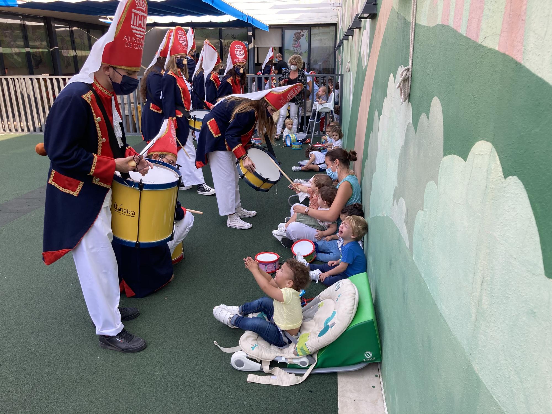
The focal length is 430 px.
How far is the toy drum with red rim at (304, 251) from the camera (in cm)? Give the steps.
Endpoints: (291, 250), (315, 250)
Actual size: about 23.9 cm
Size in the image = 315 - 291 = 24 px
Distance from the camera = focal length * actual size / size in the image = 430 * 23.9 / 24 = 428.2 cm
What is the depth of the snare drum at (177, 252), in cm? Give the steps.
Endpoints: (182, 241), (173, 264)
Actual size: about 23.7 cm
Size in the image = sqrt((182 - 173)^2 + (264 - 241)^2) = 25 px
Distance from the camera = focal length * actual size / size in the image = 430 * 23.7 / 25 = 407.6 cm
